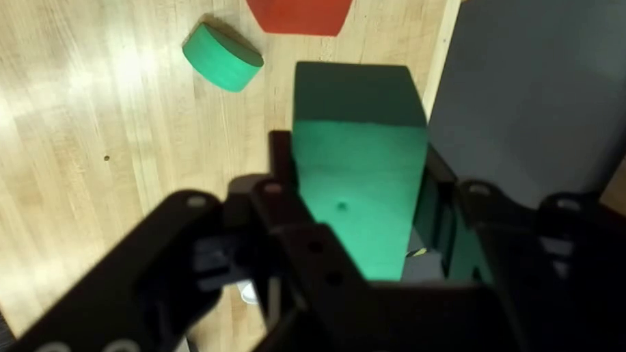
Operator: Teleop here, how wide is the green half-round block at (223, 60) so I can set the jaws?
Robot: It's about 0.047 metres across.
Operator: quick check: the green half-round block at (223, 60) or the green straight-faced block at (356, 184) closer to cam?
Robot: The green straight-faced block is nearer the lens.
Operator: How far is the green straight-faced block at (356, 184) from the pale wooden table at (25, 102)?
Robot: They're about 0.437 metres apart.
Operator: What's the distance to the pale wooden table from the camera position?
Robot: 0.499 metres, roughly.
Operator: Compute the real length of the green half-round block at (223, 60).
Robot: close to 0.074 metres
